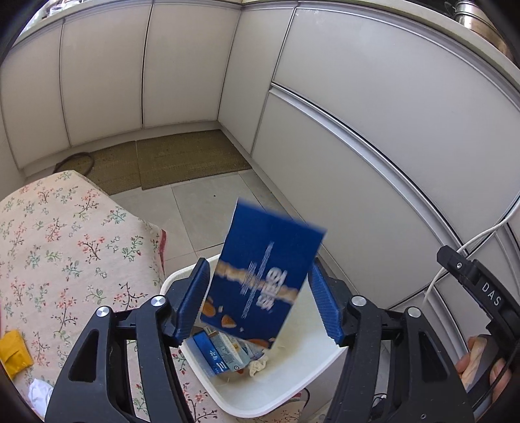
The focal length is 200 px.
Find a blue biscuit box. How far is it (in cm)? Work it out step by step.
Location: (263, 280)
Edge pixels: (218, 261), (300, 291)
Size in the image = sqrt((300 - 218)**2 + (291 - 261)**2) = 87 px
Actual size ~ 4.9 cm
Depth = focal length * actual size / size in the image = 200 * 4.9 / 87 = 11.3 cm
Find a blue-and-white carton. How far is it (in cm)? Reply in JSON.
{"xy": [221, 355], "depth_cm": 33.4}
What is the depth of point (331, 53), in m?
0.36
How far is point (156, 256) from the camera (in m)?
0.31
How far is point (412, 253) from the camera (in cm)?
33.4
